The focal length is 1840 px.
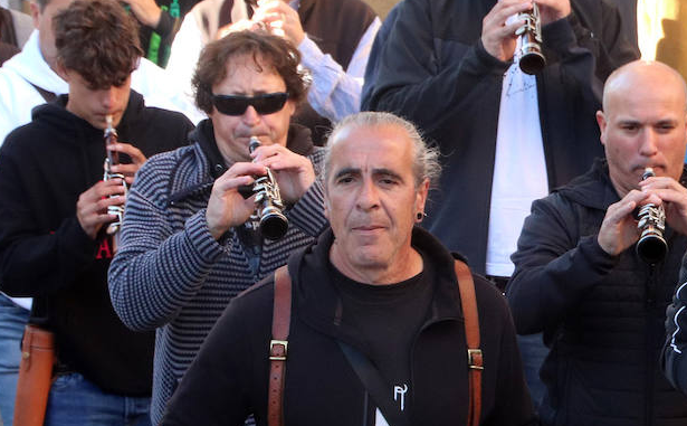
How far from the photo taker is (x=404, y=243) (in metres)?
4.26

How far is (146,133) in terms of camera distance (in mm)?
5735

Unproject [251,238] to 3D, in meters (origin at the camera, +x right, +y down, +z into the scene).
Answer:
(-0.24, 0.07, 4.87)

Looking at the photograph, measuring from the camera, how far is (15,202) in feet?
18.2

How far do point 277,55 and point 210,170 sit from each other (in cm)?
37

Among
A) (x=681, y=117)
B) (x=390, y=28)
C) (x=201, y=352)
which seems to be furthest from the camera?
(x=390, y=28)

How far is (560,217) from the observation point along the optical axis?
5.15 metres

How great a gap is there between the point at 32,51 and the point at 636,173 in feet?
7.33

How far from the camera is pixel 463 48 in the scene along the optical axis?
19.5 ft

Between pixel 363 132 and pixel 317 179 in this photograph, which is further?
pixel 317 179

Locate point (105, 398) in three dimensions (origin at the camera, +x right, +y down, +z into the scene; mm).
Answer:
(-717, 559, 5519)

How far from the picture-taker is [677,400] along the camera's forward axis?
16.3 feet

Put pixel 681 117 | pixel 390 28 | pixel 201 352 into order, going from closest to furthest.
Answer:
pixel 201 352 → pixel 681 117 → pixel 390 28

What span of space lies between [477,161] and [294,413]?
6.26ft

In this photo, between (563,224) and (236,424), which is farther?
(563,224)

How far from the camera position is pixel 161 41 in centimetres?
753

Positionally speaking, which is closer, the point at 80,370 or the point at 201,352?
the point at 201,352

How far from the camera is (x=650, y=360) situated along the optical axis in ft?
16.3

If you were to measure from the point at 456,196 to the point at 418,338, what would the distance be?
1784mm

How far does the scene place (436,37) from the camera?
6029mm

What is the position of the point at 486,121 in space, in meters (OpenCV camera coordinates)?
(0.45, -0.29, 5.86)

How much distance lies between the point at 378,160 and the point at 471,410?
2.01 ft

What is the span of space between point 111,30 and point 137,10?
182 cm
